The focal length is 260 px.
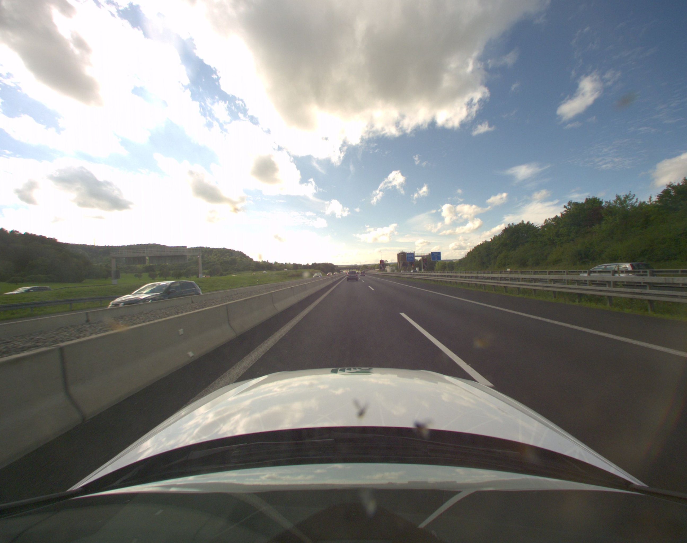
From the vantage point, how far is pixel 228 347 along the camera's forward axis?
17.7ft

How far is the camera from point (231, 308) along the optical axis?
21.3ft

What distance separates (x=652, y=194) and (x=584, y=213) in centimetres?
886

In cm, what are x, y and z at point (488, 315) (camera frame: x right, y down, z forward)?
(457, 147, 834)

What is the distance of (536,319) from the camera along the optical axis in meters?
7.64

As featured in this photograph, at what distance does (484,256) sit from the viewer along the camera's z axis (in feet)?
258

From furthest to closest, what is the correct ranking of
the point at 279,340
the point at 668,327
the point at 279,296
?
the point at 279,296, the point at 668,327, the point at 279,340

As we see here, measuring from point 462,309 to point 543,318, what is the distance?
250 cm

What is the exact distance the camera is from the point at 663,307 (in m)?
8.80

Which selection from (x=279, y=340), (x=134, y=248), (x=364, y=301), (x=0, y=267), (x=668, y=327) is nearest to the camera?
(x=279, y=340)

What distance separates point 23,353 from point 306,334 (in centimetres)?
446

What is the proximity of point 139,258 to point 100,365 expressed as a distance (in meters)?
75.1

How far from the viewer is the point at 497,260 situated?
70650mm

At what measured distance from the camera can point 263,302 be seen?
870 cm

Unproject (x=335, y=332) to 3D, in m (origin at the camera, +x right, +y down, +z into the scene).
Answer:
(-0.31, 1.53, 6.44)

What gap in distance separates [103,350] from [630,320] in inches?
450

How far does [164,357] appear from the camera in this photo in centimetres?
406

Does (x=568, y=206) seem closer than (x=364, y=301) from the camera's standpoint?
No

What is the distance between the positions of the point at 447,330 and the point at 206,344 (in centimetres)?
545

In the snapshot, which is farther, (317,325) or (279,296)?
(279,296)

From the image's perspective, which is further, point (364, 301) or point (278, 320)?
point (364, 301)

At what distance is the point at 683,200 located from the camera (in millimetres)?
29420

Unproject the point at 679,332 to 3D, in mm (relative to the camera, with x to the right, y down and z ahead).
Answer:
(7453, 1396, 5775)
